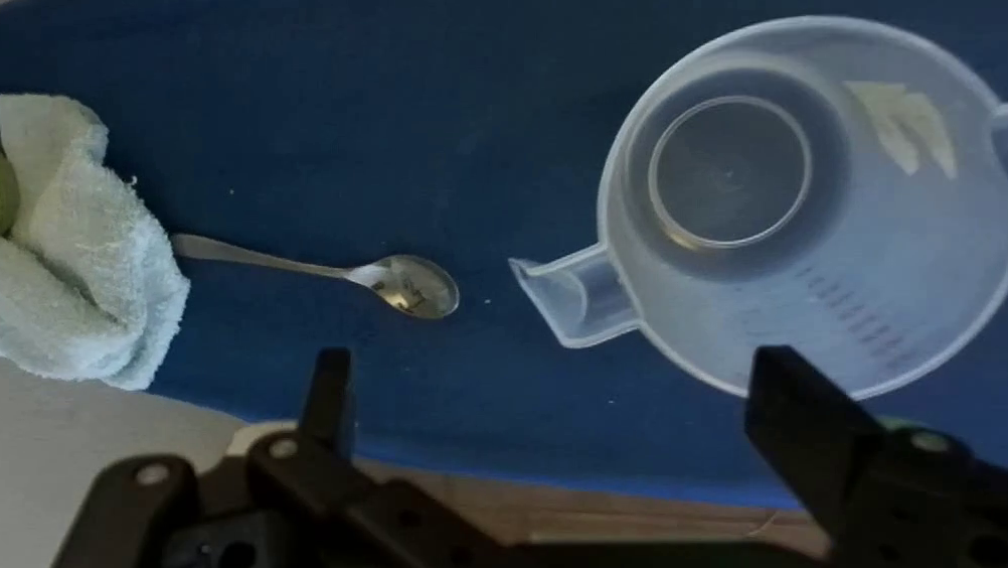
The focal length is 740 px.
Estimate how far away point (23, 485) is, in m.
0.739
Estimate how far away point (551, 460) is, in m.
0.424
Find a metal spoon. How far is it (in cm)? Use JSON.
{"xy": [411, 287], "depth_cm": 39.7}
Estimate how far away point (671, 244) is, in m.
0.368
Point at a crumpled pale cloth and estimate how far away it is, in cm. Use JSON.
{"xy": [80, 285], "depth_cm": 41.3}
